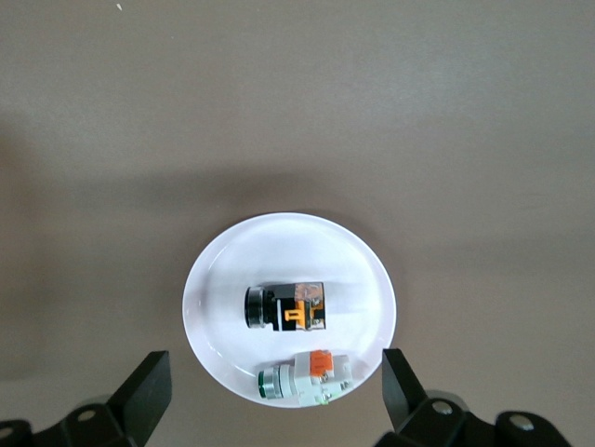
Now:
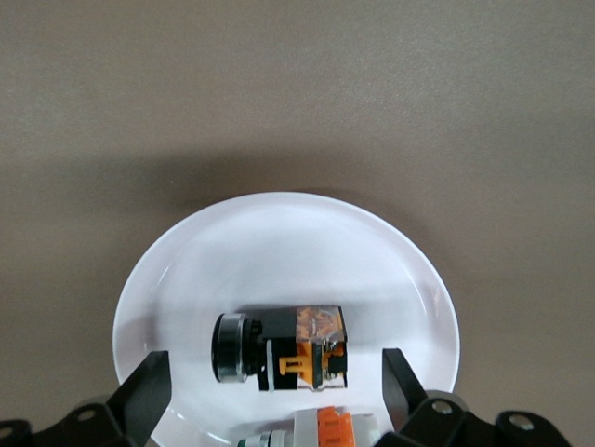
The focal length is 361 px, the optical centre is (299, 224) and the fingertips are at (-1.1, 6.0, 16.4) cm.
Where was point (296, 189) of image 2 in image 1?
[294, 210]
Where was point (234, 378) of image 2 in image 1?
[258, 325]
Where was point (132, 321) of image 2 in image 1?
[193, 292]
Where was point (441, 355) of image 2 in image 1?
[385, 313]
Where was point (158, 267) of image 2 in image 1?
[210, 258]
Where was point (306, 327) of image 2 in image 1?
[300, 293]
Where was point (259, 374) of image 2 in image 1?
[273, 321]
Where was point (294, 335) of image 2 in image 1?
[293, 297]
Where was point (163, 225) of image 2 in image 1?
[211, 233]
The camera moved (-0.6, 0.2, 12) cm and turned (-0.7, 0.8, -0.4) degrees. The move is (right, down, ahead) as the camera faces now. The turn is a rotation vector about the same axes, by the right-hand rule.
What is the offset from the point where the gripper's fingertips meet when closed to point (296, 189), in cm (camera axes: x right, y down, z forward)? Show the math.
Same point in image 1: (294, 210)
Lens distortion: small, but there's too little parallax to triangulate reliably
Depth ≈ 19.0 cm
Right of the camera = (x - centre x) * depth / focal length = (296 - 299) * 19.0 / 361 = -0.2 cm
Down from the camera = (y - centre y) * depth / focal length = (189 - 224) * 19.0 / 361 = -1.8 cm
Offset = (right, down, depth) - fingertips = (-0.2, -1.8, 19.0) - (-1.1, 6.0, 16.4) = (0.9, -7.8, 2.6) cm
If I closed now, would that point be between the fingertips? no
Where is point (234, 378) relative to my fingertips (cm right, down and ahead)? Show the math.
Same point in image 1: (258, 325)
Lens distortion: small
With the camera's turn undone = (258, 325) rotated by (0.7, -0.8, 0.4) degrees = (252, 320)
Shift in y = 320 - 378 = -58 px
Pixels from centre = 320 - 224 = 96 px
Depth = (focal length * move down - pixels from centre * move ahead) / shift = (361 * 0.2 - 96 * 12) / (-58) = (72.2 - 1152) / (-58) = -1079.8 / (-58) = 18.6 cm
Right of the camera = (x - centre x) * depth / focal length = (234 - 299) * 18.6 / 361 = -3.3 cm
Down from the camera = (y - centre y) * depth / focal length = (378 - 224) * 18.6 / 361 = 7.9 cm
Offset = (right, down, depth) - fingertips = (-3.3, 7.9, 18.6) - (-1.1, 6.0, 16.4) = (-2.2, 1.9, 2.2) cm
If I closed now, would that point be between the fingertips? no
